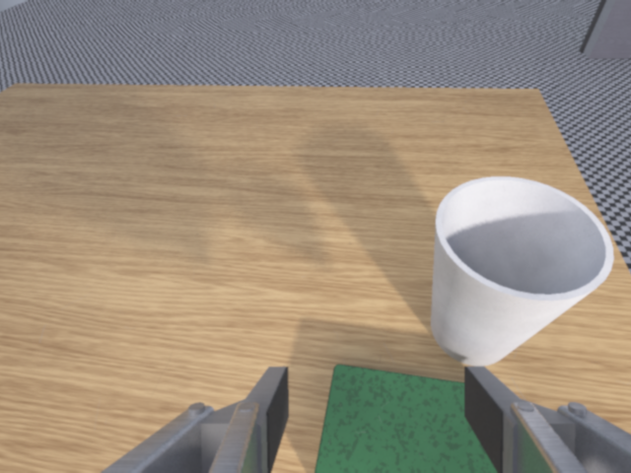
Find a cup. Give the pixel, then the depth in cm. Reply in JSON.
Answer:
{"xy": [513, 254], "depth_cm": 20.8}

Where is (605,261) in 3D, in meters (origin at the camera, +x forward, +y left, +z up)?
(0.140, -0.129, -0.011)

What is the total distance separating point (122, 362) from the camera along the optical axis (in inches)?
10.09

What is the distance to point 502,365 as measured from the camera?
0.712 feet

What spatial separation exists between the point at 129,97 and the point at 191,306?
0.42m

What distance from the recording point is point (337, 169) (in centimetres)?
37.3

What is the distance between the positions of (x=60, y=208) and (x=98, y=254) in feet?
0.32

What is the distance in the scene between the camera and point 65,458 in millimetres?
219

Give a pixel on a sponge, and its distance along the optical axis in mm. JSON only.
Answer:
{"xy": [396, 426], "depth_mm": 176}

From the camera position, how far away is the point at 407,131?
40.8 centimetres

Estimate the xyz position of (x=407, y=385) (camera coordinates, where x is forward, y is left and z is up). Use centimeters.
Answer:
(18.8, -5.3, -8.5)

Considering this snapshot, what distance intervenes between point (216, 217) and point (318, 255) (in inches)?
4.60

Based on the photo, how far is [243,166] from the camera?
39.7 centimetres

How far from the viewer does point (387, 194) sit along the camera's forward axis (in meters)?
0.34

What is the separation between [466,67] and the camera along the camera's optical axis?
7.187 ft
